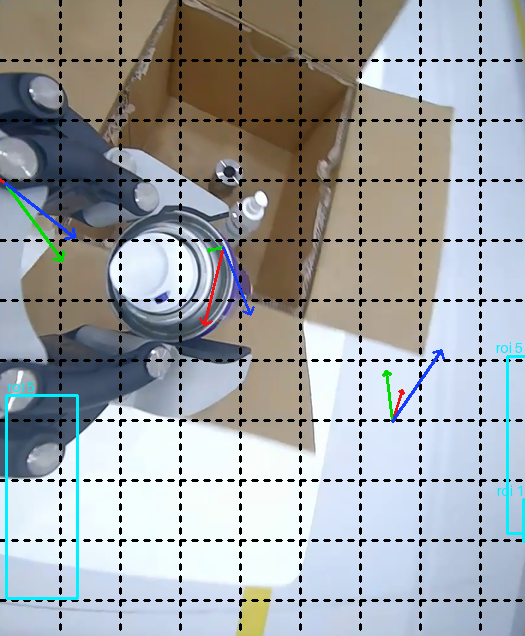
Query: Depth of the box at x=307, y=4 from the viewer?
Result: ~11.9 inches
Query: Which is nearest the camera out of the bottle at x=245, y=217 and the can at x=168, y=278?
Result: the can
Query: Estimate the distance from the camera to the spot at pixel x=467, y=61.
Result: ~62.3 inches
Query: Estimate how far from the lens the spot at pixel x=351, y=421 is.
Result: ~48.3 inches
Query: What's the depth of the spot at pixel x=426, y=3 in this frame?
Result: ~58.8 inches
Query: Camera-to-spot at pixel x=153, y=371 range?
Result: ~3.1 inches
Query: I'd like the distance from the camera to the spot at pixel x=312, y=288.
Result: ~12.0 inches
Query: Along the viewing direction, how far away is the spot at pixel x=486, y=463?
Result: ~58.7 inches
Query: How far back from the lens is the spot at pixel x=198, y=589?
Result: ~35.9 inches
